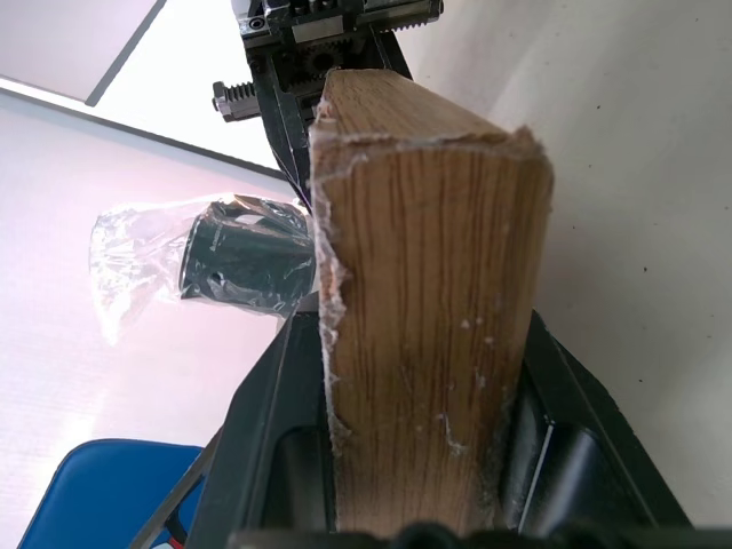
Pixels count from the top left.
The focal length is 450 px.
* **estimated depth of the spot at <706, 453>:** 2.8 inches
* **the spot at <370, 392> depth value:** 2.5 inches
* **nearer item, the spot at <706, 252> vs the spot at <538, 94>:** The spot at <706, 252>
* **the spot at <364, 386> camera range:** 2.4 inches
